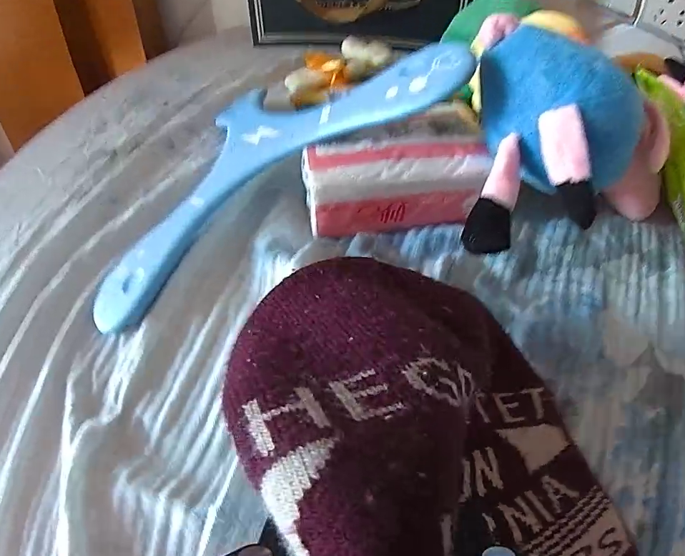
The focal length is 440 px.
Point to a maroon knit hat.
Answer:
(375, 423)

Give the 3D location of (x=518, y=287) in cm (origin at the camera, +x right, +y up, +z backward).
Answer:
(10.1, -0.3, -24.0)

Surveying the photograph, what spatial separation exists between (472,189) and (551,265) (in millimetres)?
69

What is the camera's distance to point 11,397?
0.206m

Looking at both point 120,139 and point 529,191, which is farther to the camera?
point 120,139

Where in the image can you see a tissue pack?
(387, 187)

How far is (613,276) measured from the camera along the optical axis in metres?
0.246

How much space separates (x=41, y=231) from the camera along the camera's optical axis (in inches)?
12.03

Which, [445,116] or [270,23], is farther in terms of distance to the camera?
[270,23]

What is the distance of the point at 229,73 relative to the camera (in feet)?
1.535

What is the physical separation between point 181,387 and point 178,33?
0.686 m

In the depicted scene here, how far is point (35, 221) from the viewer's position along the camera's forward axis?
317 millimetres

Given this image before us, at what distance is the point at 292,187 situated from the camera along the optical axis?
11.91 inches

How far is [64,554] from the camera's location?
0.147 meters

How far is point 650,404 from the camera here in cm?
18.7

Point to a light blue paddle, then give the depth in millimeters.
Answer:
(258, 156), 260 millimeters

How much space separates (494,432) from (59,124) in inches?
22.89

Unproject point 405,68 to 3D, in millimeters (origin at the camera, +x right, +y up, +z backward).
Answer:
(30, 110, -209)

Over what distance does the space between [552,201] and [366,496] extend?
0.283m

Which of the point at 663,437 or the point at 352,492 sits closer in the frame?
the point at 352,492
